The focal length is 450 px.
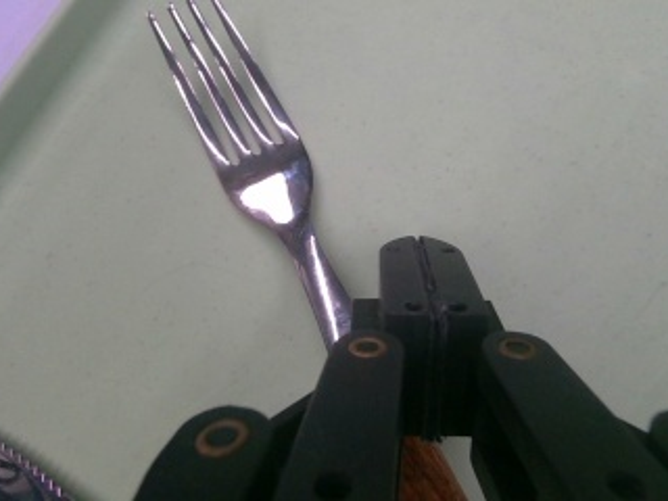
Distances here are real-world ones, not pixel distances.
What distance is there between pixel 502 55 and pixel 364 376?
0.110 m

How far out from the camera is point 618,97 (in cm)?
12.4

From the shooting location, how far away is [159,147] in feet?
0.427

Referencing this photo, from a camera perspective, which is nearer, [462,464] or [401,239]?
[462,464]

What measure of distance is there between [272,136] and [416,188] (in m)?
0.043

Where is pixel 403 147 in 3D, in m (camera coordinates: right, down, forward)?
(0.020, -0.029, 0.125)

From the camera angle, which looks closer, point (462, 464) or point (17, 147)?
point (462, 464)

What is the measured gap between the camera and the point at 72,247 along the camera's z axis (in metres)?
0.125

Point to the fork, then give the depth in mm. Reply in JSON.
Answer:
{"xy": [255, 178], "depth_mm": 124}

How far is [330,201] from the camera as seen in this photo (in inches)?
4.84

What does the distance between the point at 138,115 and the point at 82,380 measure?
2.86 inches

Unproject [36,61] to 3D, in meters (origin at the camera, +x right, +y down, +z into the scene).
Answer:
(-0.080, -0.051, 0.128)

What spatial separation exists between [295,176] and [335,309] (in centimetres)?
3.8

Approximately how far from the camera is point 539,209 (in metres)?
0.118

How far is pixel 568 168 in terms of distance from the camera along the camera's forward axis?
12.0 centimetres

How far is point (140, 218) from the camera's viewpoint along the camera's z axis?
12.6cm

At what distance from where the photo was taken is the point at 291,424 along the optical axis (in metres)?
0.063
